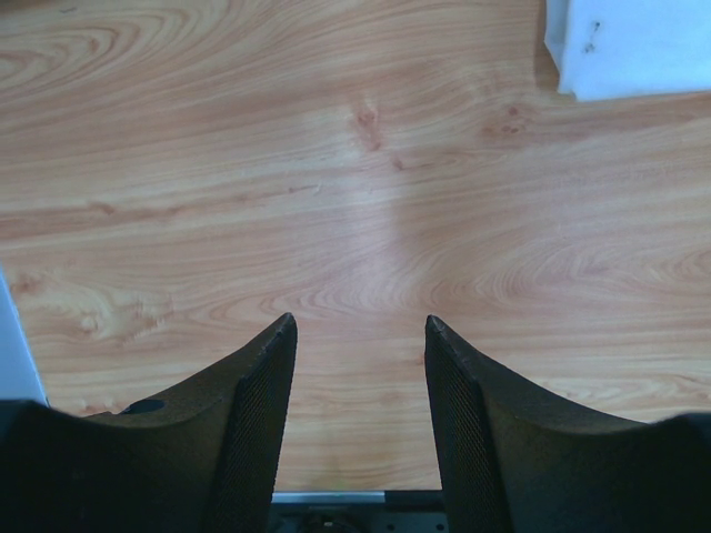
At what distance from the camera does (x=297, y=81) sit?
284 mm

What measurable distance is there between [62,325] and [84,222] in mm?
97

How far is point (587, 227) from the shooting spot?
278mm

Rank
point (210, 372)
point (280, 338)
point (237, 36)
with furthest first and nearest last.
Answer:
1. point (237, 36)
2. point (280, 338)
3. point (210, 372)

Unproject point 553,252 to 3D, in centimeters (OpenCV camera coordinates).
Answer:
(12.6, -1.1, 28.6)

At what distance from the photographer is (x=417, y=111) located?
10.90 inches

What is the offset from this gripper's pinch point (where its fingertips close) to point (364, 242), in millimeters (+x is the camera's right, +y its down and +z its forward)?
(2, -39, 155)

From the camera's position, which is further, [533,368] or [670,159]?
[533,368]

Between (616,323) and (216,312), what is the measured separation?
0.290 meters

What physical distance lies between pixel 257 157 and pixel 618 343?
0.280 meters

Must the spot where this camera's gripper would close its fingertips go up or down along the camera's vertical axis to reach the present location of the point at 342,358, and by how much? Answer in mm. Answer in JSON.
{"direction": "down", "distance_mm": 47}

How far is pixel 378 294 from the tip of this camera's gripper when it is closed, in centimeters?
16.4

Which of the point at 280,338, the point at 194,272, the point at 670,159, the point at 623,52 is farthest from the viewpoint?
the point at 194,272

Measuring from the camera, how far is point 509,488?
2.53 inches

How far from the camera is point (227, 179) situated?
30.8 cm

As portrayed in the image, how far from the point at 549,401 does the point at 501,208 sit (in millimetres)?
222

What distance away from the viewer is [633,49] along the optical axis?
22.6 centimetres

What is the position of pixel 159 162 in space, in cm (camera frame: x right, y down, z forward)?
(-14.8, -7.8, 31.3)

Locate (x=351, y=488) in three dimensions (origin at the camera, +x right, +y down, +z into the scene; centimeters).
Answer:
(-1.0, 18.2, 36.0)

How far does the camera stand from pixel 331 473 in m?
0.359

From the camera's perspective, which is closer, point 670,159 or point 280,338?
point 280,338

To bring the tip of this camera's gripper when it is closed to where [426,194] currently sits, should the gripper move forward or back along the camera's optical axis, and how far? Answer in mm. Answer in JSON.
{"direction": "forward", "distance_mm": 140}

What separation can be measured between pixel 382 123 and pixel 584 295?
0.177 m

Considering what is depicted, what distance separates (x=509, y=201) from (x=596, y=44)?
0.318ft

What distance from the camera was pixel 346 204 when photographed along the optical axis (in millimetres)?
299

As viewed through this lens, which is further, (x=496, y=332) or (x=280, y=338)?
(x=496, y=332)

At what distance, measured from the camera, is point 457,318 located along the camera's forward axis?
1.009ft
